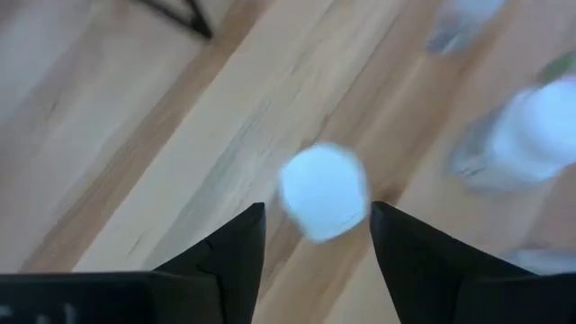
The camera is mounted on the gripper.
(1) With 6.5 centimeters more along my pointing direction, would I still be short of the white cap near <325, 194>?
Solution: no
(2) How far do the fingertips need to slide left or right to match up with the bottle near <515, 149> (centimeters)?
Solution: It's 10.8 centimeters to the right.
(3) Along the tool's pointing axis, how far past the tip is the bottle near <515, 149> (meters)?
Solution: That'd be 0.050 meters.
